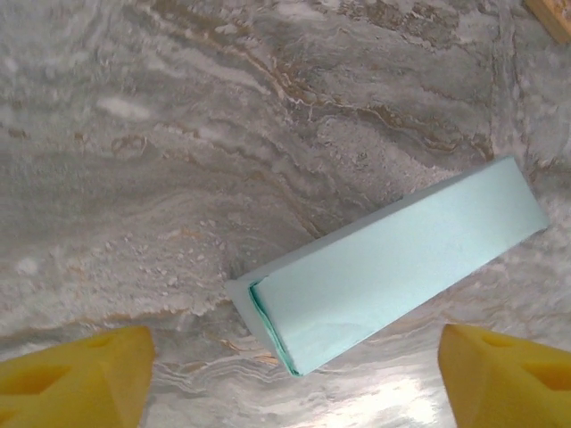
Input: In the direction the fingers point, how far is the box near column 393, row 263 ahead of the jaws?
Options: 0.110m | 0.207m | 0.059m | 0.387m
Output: 0.059m
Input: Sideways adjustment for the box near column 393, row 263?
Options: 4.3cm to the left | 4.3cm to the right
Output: 4.3cm to the right
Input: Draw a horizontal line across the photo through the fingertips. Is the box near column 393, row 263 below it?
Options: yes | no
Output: no
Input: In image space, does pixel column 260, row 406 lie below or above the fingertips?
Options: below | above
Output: below
